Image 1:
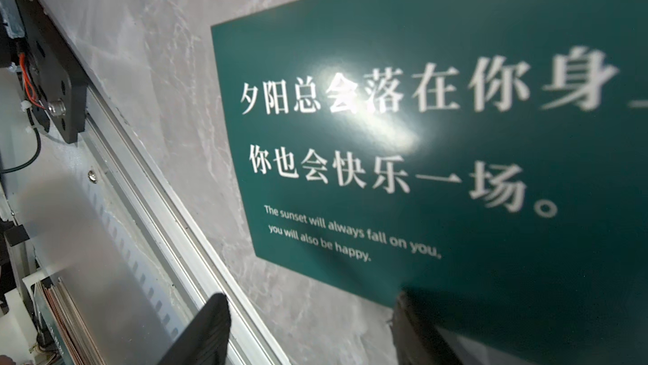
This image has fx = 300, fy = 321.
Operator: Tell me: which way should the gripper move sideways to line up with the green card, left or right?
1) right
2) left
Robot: 1
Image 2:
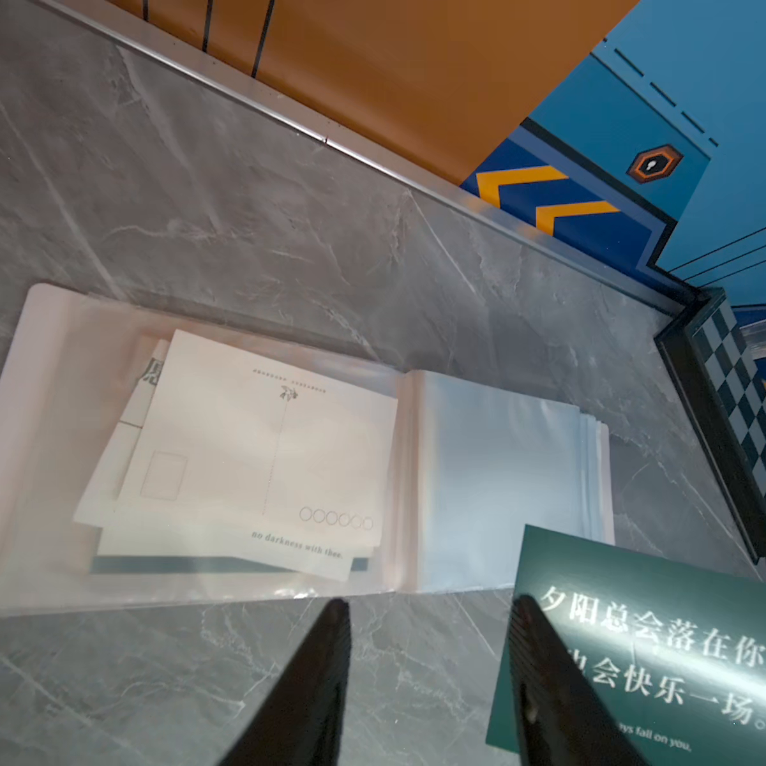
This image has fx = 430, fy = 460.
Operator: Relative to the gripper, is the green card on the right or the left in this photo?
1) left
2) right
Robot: 2
